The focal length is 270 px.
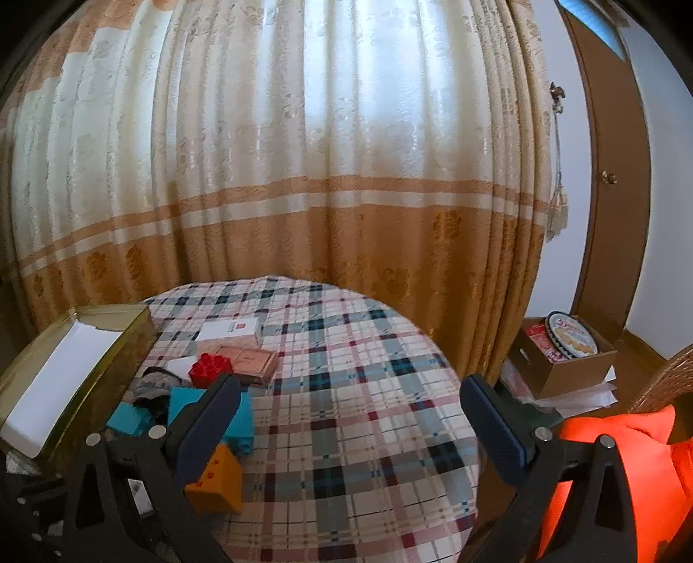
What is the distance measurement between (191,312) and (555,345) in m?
0.957

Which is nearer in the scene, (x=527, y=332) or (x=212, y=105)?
(x=212, y=105)

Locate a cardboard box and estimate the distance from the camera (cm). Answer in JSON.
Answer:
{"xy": [567, 367], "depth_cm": 56.2}

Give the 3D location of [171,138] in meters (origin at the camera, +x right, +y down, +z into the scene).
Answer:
(-0.384, -0.346, 0.399)

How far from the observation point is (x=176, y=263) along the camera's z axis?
502 mm

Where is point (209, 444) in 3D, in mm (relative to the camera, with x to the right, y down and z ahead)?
(-47, 49, 71)

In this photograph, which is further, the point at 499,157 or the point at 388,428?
the point at 499,157

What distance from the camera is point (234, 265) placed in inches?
20.08

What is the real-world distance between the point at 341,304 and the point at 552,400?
2.389 feet

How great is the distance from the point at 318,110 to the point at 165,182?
36.2 cm

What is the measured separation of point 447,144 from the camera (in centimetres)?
53.5

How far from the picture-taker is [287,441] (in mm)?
179

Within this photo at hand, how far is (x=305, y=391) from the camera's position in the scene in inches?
9.16

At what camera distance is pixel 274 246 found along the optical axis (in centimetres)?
50.9

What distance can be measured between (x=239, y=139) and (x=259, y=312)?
341 mm

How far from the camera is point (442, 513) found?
0.371 feet

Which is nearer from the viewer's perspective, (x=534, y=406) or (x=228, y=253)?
(x=228, y=253)

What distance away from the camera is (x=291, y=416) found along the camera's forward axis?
0.204m
